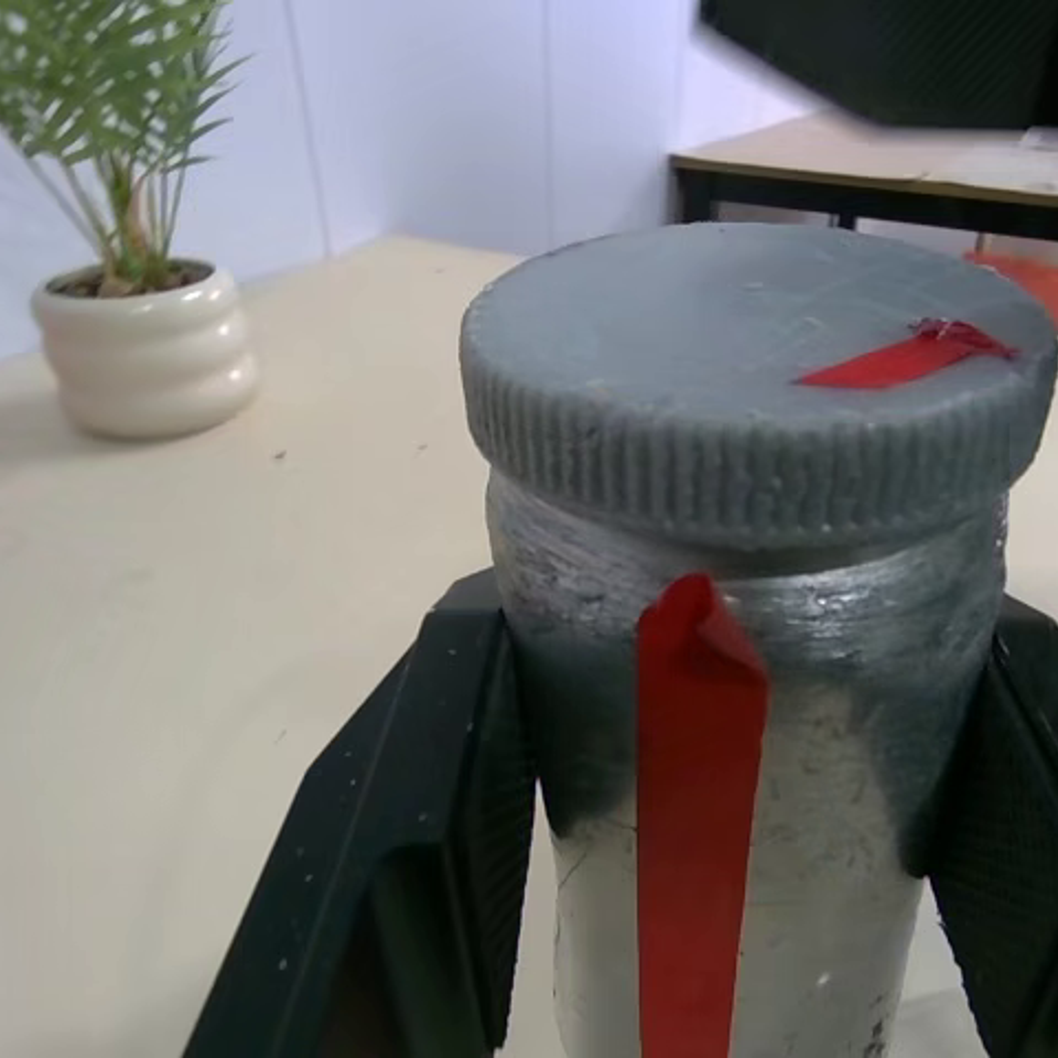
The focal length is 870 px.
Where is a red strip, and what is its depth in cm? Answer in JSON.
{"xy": [684, 942], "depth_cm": 7.5}
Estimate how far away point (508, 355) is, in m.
0.07
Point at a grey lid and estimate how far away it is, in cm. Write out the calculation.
Location: (635, 362)
Edge pixels: (466, 386), (1052, 386)
Size in the image = 1052 - 466 = 586 px
Physical size ~ 4.3 cm
Distance from the camera = focal length * physical size / size in the image = 870 * 4.3 / 586 = 6.4 cm
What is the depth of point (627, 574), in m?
0.06
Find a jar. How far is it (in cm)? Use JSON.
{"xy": [653, 439], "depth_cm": 5.7}
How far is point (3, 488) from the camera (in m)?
0.41
